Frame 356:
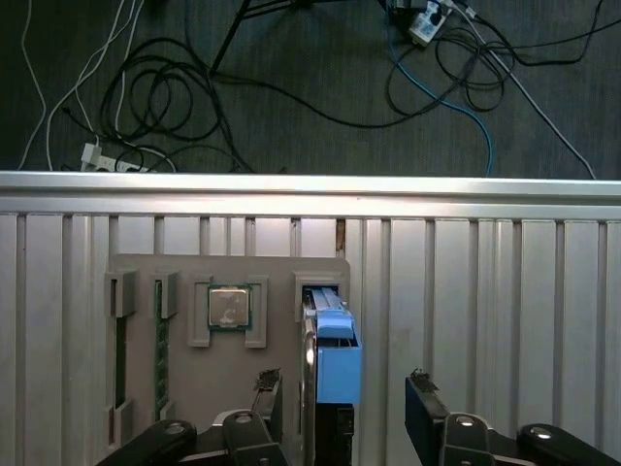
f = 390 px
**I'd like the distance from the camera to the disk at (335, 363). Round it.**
0.18 metres

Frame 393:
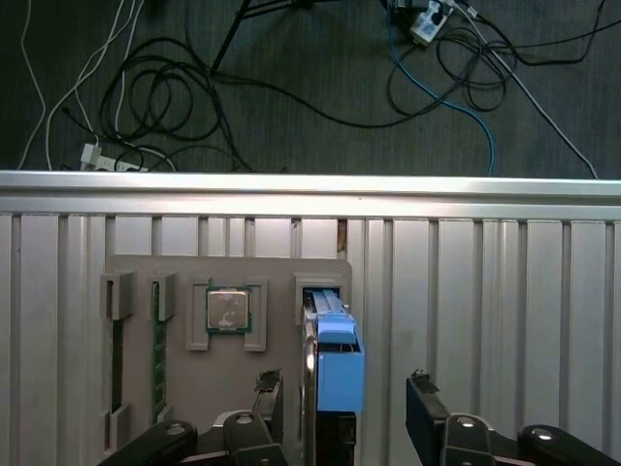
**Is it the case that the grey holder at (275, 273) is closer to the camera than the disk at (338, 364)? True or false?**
False

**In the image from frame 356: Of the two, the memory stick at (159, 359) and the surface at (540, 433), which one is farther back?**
The memory stick at (159, 359)

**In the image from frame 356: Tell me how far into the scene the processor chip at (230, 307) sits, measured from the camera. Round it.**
0.31 metres

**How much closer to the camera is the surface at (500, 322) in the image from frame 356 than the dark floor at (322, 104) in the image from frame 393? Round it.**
0.82 metres

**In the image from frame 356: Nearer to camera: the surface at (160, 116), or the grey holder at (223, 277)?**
The grey holder at (223, 277)

